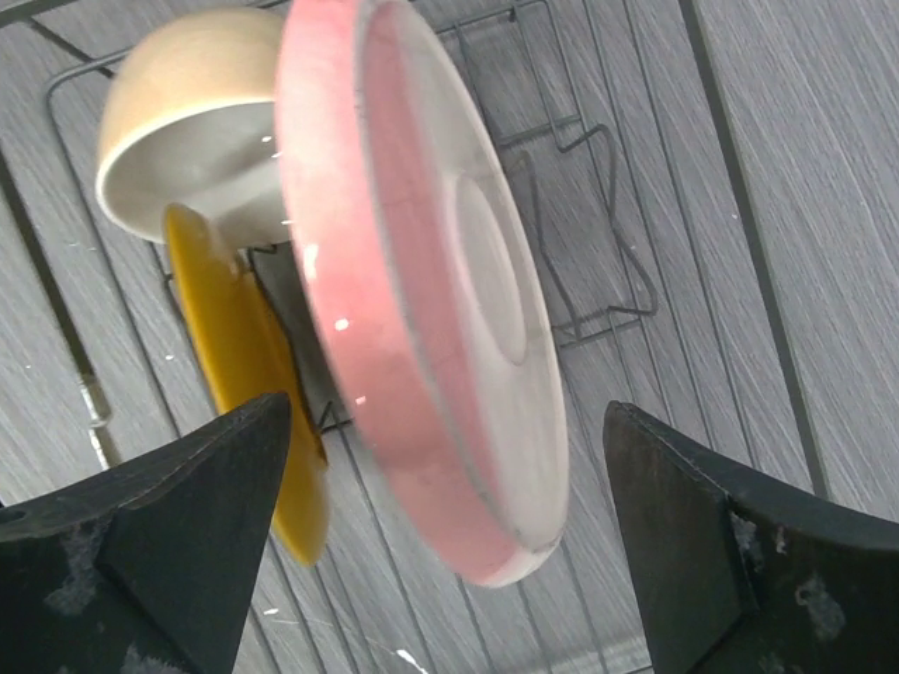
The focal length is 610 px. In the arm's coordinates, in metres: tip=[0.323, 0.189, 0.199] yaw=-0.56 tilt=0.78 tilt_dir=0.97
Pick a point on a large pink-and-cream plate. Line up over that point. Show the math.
Large pink-and-cream plate: pixel (412, 249)
Spot straight below the gripper: (441, 407)
Error right in the picture ≈ -0.007 m
Error up in the picture ≈ 0.039 m
Picture right, in the arm's axes = (cos(yaw), sin(yaw)) = (cos(-0.56), sin(-0.56)) = (0.847, -0.531)
Picture up, in the arm's axes = (-sin(yaw), cos(yaw)) = (0.531, 0.847)
Move = error right × picture right + error up × picture up = -0.007 × (0.847, -0.531) + 0.039 × (0.531, 0.847) = (0.015, 0.037) m
Target = tip + move = (0.323, 0.189) + (0.015, 0.037) = (0.338, 0.226) m
Length of the move = √(0.015² + 0.037²) = 0.040 m
Lined up before the move (within 0.02 m)? 0.040 ≥ 0.02, so no
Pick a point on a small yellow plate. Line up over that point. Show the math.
Small yellow plate: pixel (238, 336)
Spot straight below the gripper: (441, 407)
Error right in the picture ≈ -0.064 m
Error up in the picture ≈ 0.013 m
Picture right, in the arm's axes = (cos(yaw), sin(yaw)) = (cos(-0.56), sin(-0.56)) = (0.847, -0.531)
Picture up, in the arm's axes = (-sin(yaw), cos(yaw)) = (0.531, 0.847)
Move = error right × picture right + error up × picture up = -0.064 × (0.847, -0.531) + 0.013 × (0.531, 0.847) = (-0.047, 0.045) m
Target = tip + move = (0.323, 0.189) + (-0.047, 0.045) = (0.276, 0.234) m
Length of the move = √((-0.047)² + 0.045²) = 0.065 m
Lined up before the move (within 0.02 m)? 0.065 ≥ 0.02, so no
